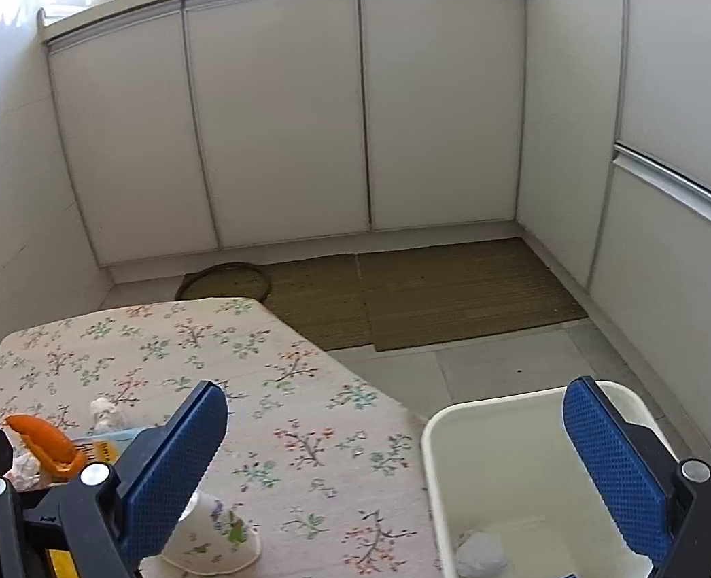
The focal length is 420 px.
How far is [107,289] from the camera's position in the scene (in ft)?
3.58

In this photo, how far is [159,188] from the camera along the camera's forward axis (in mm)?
958

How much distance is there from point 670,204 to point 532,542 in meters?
0.52

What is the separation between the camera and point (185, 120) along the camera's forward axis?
872mm

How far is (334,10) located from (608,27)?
0.57 m

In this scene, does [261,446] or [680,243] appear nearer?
[261,446]

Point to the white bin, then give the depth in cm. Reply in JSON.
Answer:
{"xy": [452, 432], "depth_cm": 36.4}

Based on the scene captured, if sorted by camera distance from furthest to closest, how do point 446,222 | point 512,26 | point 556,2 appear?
point 446,222 → point 512,26 → point 556,2

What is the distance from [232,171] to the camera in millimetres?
954

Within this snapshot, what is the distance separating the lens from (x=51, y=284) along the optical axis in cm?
82.7

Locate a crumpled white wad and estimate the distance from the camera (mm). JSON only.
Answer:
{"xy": [480, 554], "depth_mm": 422}

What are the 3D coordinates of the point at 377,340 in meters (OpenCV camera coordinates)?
(0.044, 0.105, 0.854)

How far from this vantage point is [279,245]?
3.607 ft

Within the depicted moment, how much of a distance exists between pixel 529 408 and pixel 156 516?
1.206 ft

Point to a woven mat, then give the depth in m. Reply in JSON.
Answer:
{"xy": [438, 296], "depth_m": 0.960}

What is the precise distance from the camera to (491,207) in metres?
1.06

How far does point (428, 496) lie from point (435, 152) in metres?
0.85

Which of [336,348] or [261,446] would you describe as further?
[336,348]

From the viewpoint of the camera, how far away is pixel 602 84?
23.06 inches

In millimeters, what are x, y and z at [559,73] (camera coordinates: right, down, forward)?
(419, -451, 719)
